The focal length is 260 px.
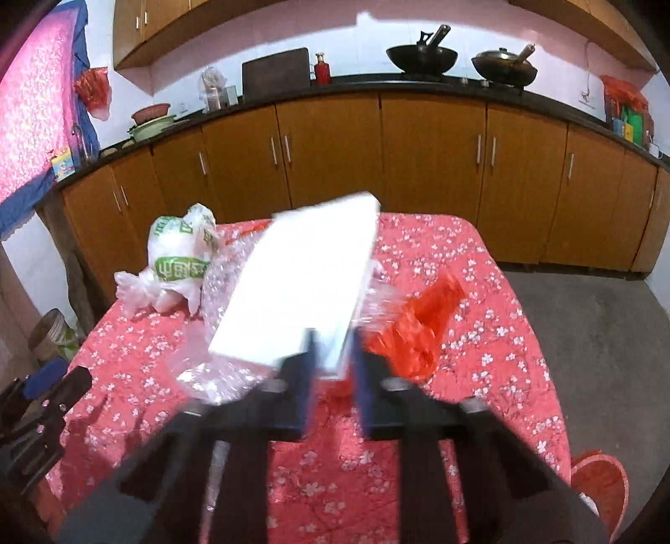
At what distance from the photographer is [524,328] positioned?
0.196 metres

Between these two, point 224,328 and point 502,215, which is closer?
point 224,328

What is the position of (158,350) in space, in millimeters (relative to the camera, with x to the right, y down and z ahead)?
(-187, 83, 220)

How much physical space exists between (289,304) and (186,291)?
0.141 meters

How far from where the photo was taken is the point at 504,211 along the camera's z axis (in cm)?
83.1

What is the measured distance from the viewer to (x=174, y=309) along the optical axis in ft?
0.893

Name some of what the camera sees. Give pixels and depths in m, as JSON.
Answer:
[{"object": "box", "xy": [302, 285], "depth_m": 0.152}]

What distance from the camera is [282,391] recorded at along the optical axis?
0.077 m

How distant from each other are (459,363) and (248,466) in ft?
0.609

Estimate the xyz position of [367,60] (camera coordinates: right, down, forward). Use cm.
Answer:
(18.1, -113.0, 101.3)

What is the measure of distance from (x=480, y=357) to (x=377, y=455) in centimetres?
11.8

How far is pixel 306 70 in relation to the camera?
3.522 ft

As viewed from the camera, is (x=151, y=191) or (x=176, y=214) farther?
(x=176, y=214)

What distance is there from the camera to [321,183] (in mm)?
946

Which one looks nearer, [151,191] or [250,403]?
[250,403]

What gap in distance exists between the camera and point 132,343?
227 mm

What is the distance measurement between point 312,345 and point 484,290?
0.715ft

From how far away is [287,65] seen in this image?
1.065m
